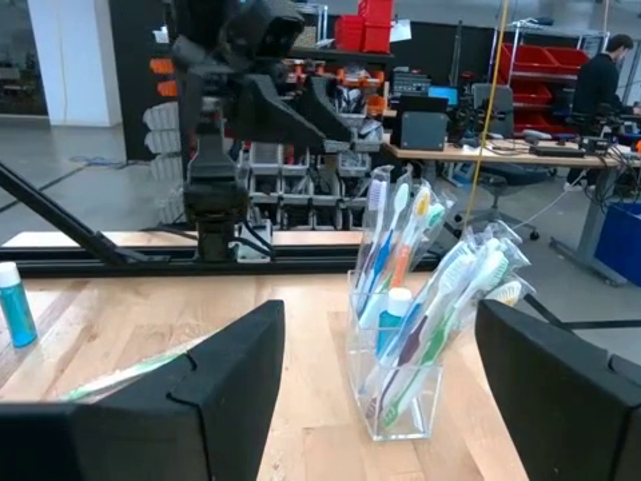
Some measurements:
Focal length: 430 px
Of the spot at (x=572, y=35) and the spot at (x=545, y=289), which has the smaller depth? The spot at (x=545, y=289).
How much more distant than the spot at (x=444, y=130) is the spot at (x=86, y=166)? Answer in m. Approx. 1.98 m.
Let me check the distance from the spot at (x=545, y=289) to the spot at (x=86, y=166). Answer in m. Approx. 4.04 m.
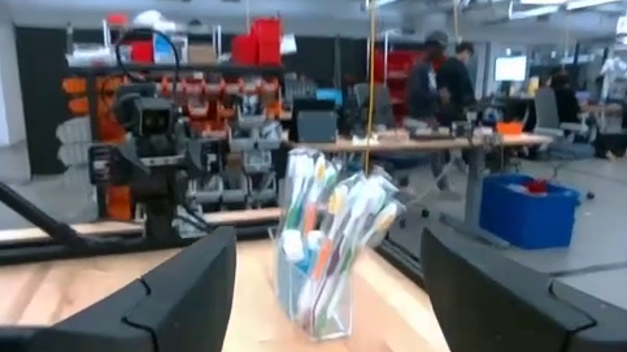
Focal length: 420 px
Of the spot at (x=362, y=112) and the spot at (x=570, y=139), which has the smaller depth? The spot at (x=362, y=112).
How much more distant than the spot at (x=184, y=311) is the spot at (x=578, y=233)? Answer in m. Approx. 3.21 m.
Let me check the distance from the spot at (x=497, y=196) to the spot at (x=464, y=140). Answer in m. Approx. 0.62 m.
